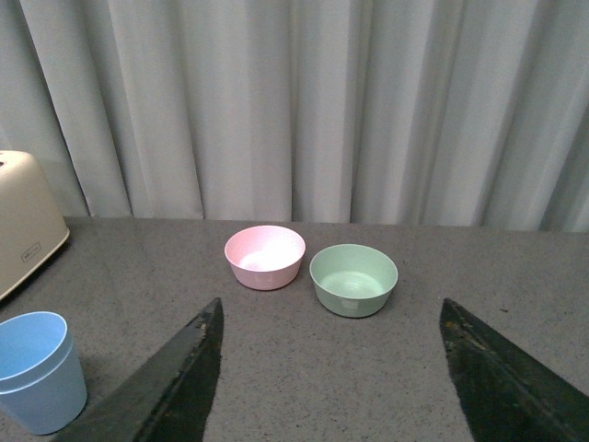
What's the camera's distance to the pink round plastic bowl seen at 265,258? No need to be exact.
=> around 60cm
I need to know which of the green round plastic bowl seen at 352,278 and point 273,145 is farther from the camera.
=> point 273,145
Tell me how far it is between the pink round plastic bowl seen at 265,258 and point 528,64. No need to be exact.
=> around 52cm
What's the z-distance of point 248,326 from the camera? No need to be exact.
=> around 47cm
Tell me how far into the scene point 571,242 sits, measured from the camera. No need to be exact.
=> around 64cm
Looking at this photo, what's the depth of point 31,100? No need to be exact.
=> around 60cm
Need depth of point 164,403 from the camera. No need to be exact.
=> around 6cm
Work out how far point 528,64 is from the camera's viewpoint. No need to be exact.
=> around 57cm
